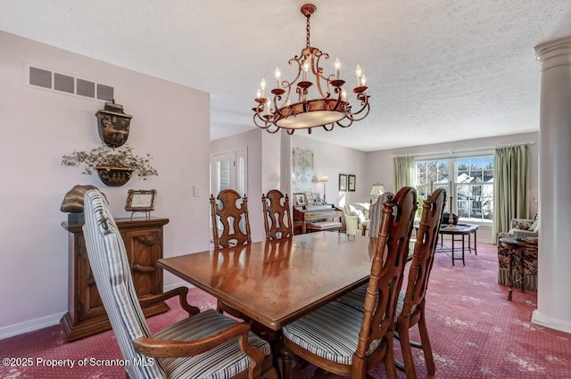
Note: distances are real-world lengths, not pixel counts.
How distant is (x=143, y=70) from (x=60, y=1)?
0.98 m

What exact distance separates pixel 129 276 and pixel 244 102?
307 cm

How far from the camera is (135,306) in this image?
910 millimetres

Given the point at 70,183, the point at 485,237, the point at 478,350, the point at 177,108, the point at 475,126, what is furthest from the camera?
the point at 485,237

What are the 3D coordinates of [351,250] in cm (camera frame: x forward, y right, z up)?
(199, 49, -46)

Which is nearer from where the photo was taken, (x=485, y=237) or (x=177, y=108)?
(x=177, y=108)

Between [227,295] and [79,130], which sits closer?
[227,295]

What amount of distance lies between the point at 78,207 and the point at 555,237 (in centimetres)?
388

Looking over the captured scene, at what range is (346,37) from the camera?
212 cm

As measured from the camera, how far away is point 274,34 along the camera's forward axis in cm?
207

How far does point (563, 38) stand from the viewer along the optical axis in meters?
2.12

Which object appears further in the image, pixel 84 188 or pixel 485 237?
pixel 485 237

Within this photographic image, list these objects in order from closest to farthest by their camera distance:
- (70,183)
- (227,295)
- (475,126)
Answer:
(227,295)
(70,183)
(475,126)

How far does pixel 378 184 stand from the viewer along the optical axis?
7.57 m

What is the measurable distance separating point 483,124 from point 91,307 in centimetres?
617

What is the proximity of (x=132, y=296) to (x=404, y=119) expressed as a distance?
469 cm

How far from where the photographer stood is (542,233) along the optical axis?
2256 mm

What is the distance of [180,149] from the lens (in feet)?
10.0

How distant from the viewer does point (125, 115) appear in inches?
99.4

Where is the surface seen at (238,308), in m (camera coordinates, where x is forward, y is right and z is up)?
(1.05, -0.19, -0.47)

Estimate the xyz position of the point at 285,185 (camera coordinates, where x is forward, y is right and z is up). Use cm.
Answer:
(482, -1, 8)

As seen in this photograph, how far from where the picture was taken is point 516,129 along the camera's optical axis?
5207mm

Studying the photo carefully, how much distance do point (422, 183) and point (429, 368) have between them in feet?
20.3
